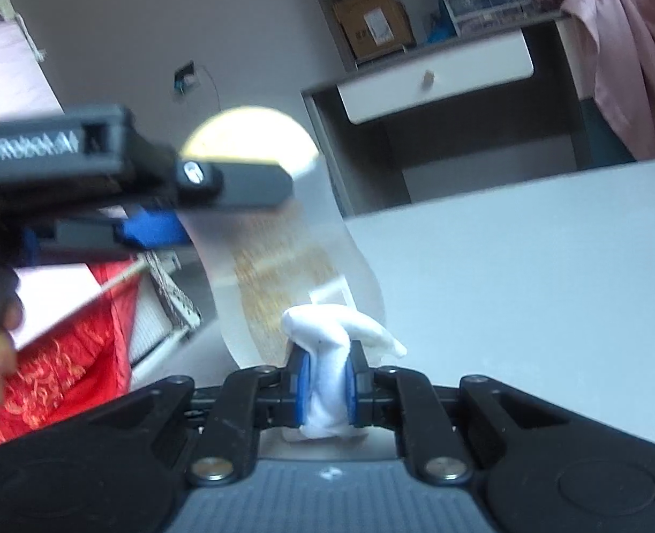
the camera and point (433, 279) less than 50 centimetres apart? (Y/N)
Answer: Y
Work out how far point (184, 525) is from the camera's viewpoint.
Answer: It's 0.043 metres away.
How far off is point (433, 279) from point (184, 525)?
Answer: About 0.227 metres.
